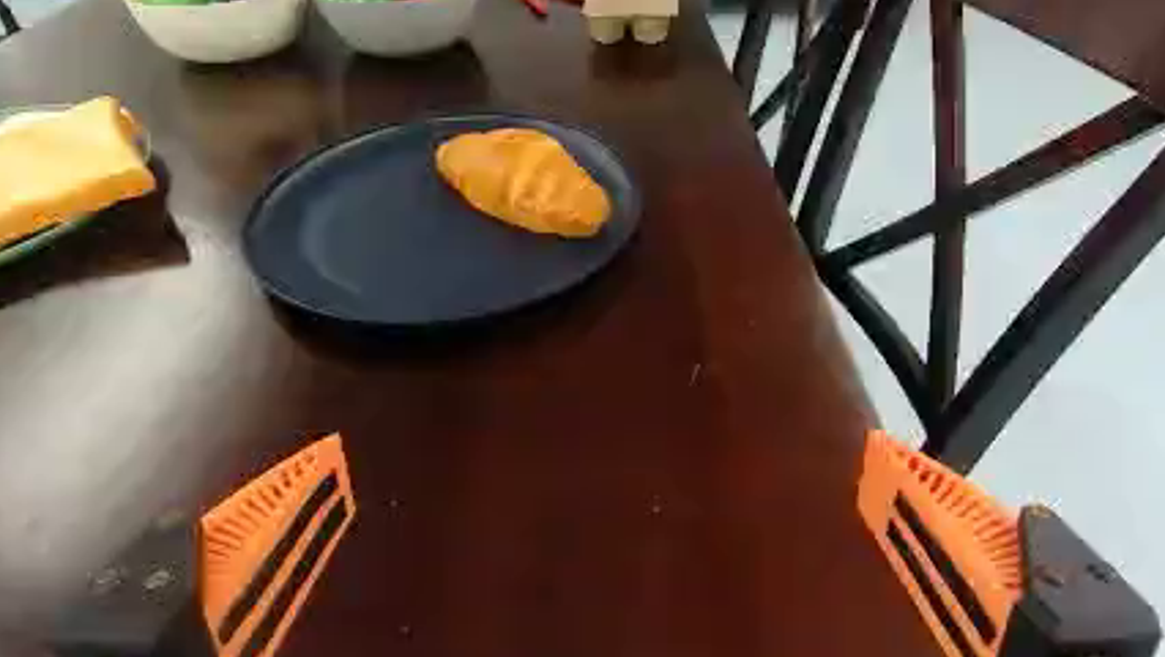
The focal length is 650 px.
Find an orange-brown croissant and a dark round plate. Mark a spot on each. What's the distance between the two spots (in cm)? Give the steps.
Orange-brown croissant: pixel (515, 176), depth: about 41.3 cm
Dark round plate: pixel (356, 236), depth: about 42.1 cm
Offset across the image: about 11.0 cm
Depth offset = 42.1 - 41.3 = 0.8 cm
Straight-line distance = sqrt(offset across the image^2 + depth offset^2) = sqrt(11.0^2 + 0.8^2) = 11.0 cm
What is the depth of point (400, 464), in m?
0.293
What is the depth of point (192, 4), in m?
0.611
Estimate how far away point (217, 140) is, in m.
0.533
